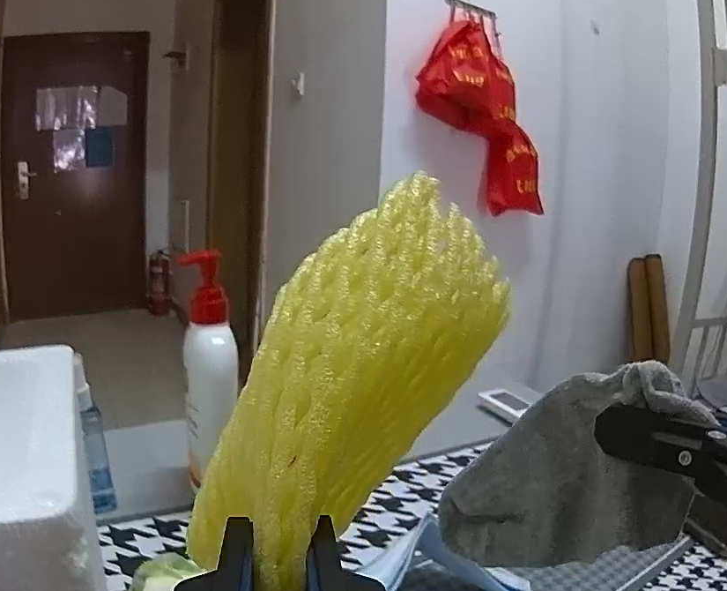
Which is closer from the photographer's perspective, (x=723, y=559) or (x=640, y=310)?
(x=723, y=559)

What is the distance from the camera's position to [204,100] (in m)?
2.82

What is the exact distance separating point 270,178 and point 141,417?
1132 mm

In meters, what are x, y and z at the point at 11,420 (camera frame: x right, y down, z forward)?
(-0.197, 0.064, 0.252)

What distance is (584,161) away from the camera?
1.93m

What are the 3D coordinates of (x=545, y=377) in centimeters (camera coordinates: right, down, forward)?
(72.9, 30.2, 206.3)

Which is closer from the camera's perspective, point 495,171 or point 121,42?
point 495,171

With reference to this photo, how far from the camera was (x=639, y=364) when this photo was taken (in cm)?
17.6

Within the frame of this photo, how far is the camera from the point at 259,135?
2375mm

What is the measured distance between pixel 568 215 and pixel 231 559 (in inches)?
80.38

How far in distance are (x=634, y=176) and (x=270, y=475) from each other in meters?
2.43

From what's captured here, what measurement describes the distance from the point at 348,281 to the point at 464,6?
1.70 metres

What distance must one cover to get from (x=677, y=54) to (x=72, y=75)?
3.61 meters

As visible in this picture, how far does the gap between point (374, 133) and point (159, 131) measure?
8.631 ft

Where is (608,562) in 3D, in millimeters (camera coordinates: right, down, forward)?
(207, 201, 369)

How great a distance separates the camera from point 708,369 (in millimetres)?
1556

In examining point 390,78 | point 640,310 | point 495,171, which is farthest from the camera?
point 640,310

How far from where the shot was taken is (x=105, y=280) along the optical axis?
11.715 feet

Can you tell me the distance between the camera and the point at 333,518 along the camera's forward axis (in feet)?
0.35

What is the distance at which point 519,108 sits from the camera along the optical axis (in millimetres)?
1696

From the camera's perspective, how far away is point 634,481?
0.18 meters

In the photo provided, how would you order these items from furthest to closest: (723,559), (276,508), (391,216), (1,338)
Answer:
1. (1,338)
2. (723,559)
3. (391,216)
4. (276,508)

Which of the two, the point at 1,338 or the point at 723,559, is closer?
the point at 723,559
